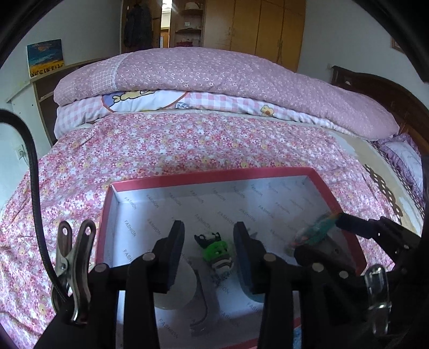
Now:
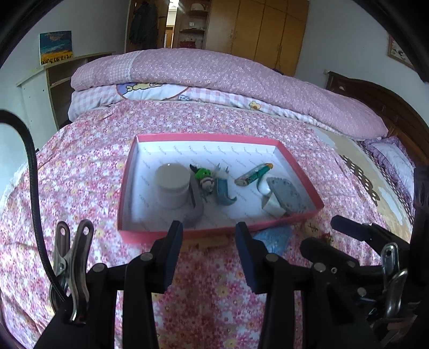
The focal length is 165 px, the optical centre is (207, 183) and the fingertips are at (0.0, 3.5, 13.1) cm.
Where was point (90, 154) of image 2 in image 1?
[60, 207]
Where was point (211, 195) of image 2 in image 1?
[229, 278]
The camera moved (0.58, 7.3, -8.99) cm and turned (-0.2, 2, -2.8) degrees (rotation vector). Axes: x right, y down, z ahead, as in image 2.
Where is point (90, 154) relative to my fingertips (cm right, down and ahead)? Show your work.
In image 1: (60, 207)
Lens distortion: too large to triangulate
Estimated depth ≈ 23.6 cm
Right of the camera ≈ -20.9 cm
Down from the camera ≈ -5.2 cm
From the fingertips = (right, down, depth) - fingertips = (-20.9, -5.2, 23.6) - (0.0, 3.5, 13.1) = (-20.9, -8.7, 10.5) cm
Between the fingers? no
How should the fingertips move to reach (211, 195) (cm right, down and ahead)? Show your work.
In image 1: (229, 278)
Lens distortion: too large to triangulate
Estimated depth ≈ 22.5 cm
Right of the camera = (x - centre x) × depth / focal length = (211 - 207) × 22.5 / 165 = 0.5 cm
Down from the camera = (y - centre y) × depth / focal length = (195 - 183) × 22.5 / 165 = 1.6 cm
From the fingertips = (right, down, depth) - fingertips = (0.5, 1.6, 22.5) - (0.0, 3.5, 13.1) = (0.5, -1.9, 9.4) cm
Between the fingers? no
